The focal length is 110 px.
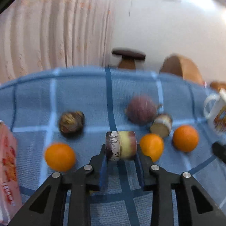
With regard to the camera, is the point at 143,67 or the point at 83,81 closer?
the point at 83,81

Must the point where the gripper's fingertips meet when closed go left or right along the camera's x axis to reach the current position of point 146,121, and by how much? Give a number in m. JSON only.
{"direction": "right", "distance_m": 0.043}

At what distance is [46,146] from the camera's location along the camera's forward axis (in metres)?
0.129

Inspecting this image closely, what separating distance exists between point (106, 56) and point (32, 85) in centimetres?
222.0

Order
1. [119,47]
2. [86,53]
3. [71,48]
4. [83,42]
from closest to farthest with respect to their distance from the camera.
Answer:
[71,48]
[83,42]
[86,53]
[119,47]

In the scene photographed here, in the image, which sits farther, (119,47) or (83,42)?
(119,47)

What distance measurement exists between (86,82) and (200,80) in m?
1.178

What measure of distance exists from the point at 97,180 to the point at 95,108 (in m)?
0.134

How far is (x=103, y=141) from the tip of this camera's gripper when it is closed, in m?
0.035

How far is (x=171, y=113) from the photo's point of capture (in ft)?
0.677

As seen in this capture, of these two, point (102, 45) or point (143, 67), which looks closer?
point (102, 45)

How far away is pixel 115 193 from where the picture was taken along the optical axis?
9.8 cm

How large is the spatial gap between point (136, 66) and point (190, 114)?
2.192 meters

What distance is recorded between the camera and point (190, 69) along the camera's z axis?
0.872 meters

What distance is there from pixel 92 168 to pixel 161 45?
7.930 feet

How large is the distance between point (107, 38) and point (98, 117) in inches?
86.65

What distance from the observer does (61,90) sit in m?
0.174

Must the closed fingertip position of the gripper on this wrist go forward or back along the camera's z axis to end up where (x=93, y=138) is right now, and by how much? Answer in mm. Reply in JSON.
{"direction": "forward", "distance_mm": 28}

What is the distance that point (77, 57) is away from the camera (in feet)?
4.236

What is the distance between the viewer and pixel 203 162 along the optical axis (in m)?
0.125

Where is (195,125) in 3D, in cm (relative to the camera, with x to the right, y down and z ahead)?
(19.4, 2.7, 19.7)

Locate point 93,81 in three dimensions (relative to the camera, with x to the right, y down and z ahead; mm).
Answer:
(-36, -56, 186)

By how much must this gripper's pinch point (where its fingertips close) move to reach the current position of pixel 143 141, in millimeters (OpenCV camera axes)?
(31, -7, 2)

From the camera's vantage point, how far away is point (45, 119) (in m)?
0.163

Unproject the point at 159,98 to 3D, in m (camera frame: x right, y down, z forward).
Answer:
(0.095, -0.031, 0.204)

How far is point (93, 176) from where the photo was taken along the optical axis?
7.1 centimetres

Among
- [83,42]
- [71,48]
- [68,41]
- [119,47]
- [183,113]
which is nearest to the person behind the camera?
[183,113]
